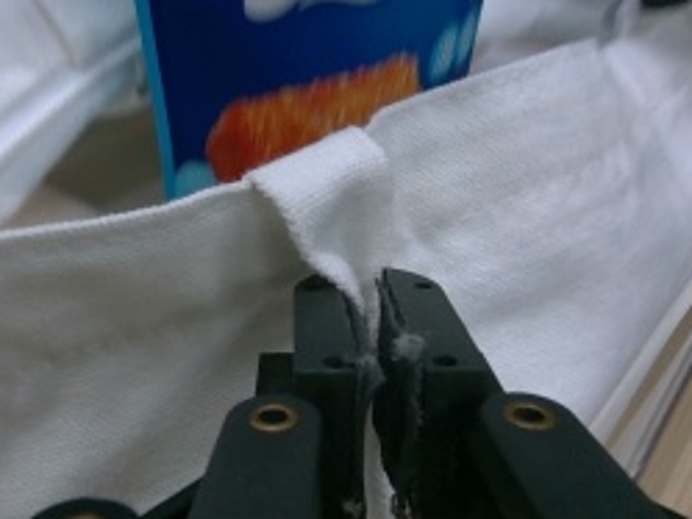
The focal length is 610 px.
Question: Find the distance between the pouch at (x=309, y=40) and the white cloth at (x=70, y=362). Answer in a sentence.
Answer: Measured point to point, the pouch at (x=309, y=40) and the white cloth at (x=70, y=362) are 0.105 m apart.

Question: Tell me the distance from the camera to the white cloth at (x=70, y=362). Answer in a sentence.
Answer: Looking through the camera, the white cloth at (x=70, y=362) is about 0.114 m away.

Question: From where the camera stands, is the spot at (x=259, y=331) or the spot at (x=662, y=148) closer? Answer in a sentence.
Answer: For the spot at (x=259, y=331) versus the spot at (x=662, y=148), closer to the camera is the spot at (x=259, y=331).

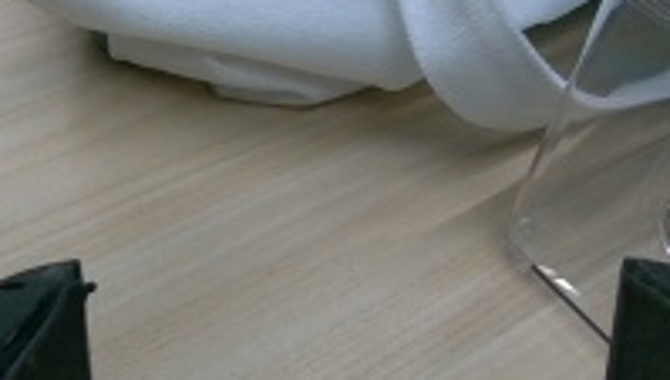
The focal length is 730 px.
Question: Find the distance between the spot at (x=638, y=112) and the spot at (x=594, y=226). Answer in a sentence.
Answer: Measured point to point, the spot at (x=638, y=112) and the spot at (x=594, y=226) are 0.032 m apart.

Question: Tell me the distance from the camera to the spot at (x=432, y=321). Answer in a sentence.
Answer: Looking through the camera, the spot at (x=432, y=321) is about 0.177 m away.

Question: From where the camera stands, is the spot at (x=55, y=324) or the spot at (x=594, y=226) closer? Answer in a sentence.
Answer: For the spot at (x=55, y=324) versus the spot at (x=594, y=226), closer to the camera is the spot at (x=55, y=324).

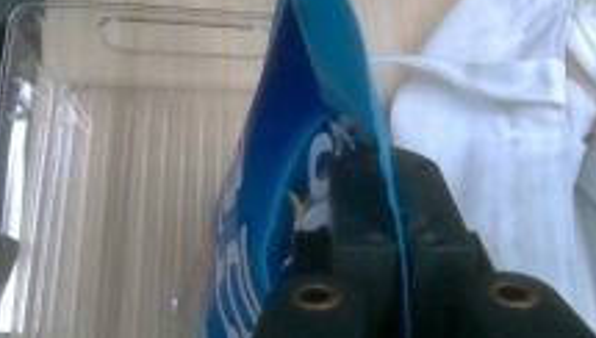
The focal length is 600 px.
Question: Find the distance between the spot at (x=176, y=242) and the spot at (x=336, y=325). Answer in a sentence.
Answer: Measured point to point, the spot at (x=176, y=242) and the spot at (x=336, y=325) are 0.273 m apart.

Question: Tell me the distance from the camera to the spot at (x=400, y=112). Answer in a sentence.
Answer: Looking through the camera, the spot at (x=400, y=112) is about 0.317 m away.

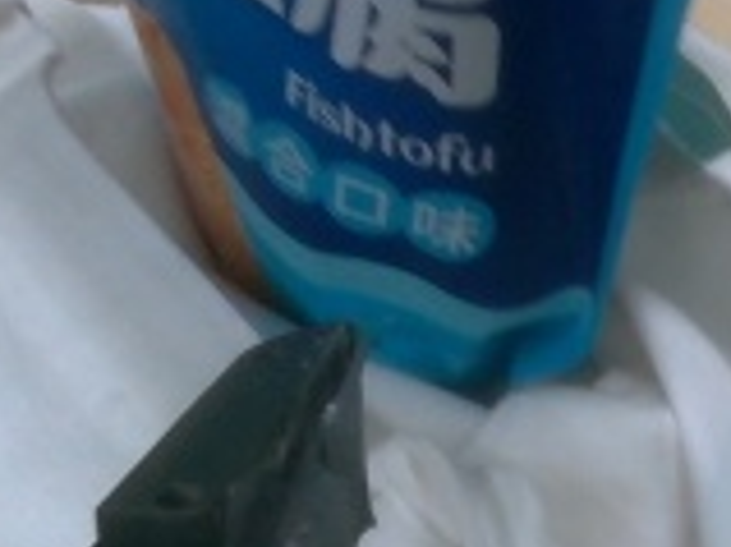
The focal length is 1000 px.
Question: Find the distance between the spot at (x=89, y=103) and the blue snack bag at (x=416, y=20). Answer in a sentence.
Answer: Measured point to point, the spot at (x=89, y=103) and the blue snack bag at (x=416, y=20) are 0.126 m apart.

Question: Tell me the distance from the camera to the blue snack bag at (x=416, y=20). Answer in a sentence.
Answer: Looking through the camera, the blue snack bag at (x=416, y=20) is about 0.146 m away.

